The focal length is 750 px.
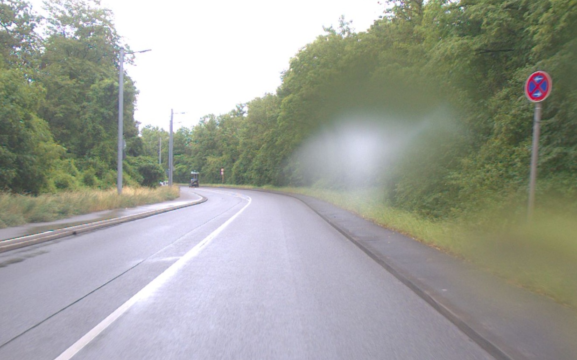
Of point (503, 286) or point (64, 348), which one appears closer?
point (64, 348)

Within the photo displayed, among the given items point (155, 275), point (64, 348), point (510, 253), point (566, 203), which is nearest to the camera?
point (64, 348)

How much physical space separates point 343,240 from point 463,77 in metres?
11.0

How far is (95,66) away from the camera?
218 feet

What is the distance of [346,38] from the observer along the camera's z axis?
71007 millimetres

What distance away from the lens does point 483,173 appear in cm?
1934

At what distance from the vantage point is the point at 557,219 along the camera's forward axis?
681 inches

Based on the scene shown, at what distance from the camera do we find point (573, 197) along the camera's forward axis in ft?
57.3

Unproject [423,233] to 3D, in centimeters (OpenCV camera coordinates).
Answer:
(313, 119, 1752)

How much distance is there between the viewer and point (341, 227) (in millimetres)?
22471

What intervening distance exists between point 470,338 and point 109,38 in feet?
219

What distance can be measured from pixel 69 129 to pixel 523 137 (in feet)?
163

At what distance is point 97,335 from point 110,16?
211 ft

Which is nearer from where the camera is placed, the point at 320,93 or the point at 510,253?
the point at 510,253

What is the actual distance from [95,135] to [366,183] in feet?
74.7

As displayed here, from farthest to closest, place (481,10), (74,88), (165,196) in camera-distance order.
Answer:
1. (74,88)
2. (165,196)
3. (481,10)

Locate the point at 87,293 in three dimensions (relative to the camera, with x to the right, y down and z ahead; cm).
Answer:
(-274, 148, 1036)

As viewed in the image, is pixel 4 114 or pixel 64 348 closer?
pixel 64 348

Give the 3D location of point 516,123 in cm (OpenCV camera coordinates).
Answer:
(611, -145, 2014)

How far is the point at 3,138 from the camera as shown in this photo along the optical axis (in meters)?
30.1

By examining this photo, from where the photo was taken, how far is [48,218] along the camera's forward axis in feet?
86.3

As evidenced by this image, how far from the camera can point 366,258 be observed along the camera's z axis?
14.5 meters

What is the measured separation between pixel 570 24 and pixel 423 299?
38.8ft
